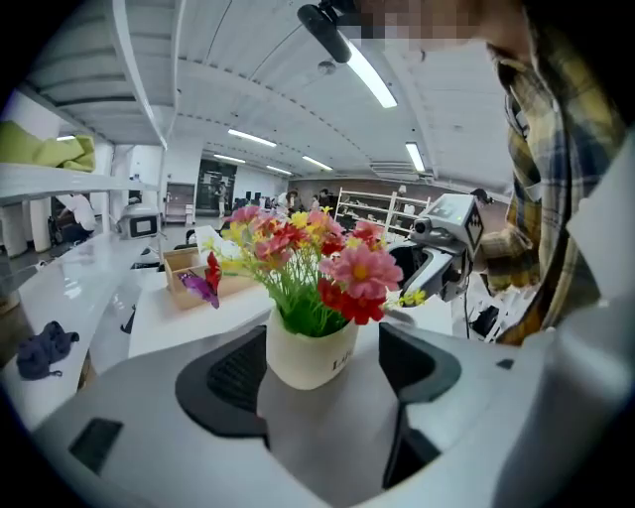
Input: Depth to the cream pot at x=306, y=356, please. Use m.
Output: Roughly 0.141 m.
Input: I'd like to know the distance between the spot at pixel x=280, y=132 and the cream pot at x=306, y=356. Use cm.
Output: Roughly 436.9 cm.
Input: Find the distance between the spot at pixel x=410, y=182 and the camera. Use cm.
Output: Roughly 374.9 cm.
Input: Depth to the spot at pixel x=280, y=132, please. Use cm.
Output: Roughly 304.9 cm.
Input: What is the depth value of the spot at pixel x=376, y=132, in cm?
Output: Roughly 242.1 cm.
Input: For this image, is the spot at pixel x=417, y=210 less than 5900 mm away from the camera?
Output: Yes.
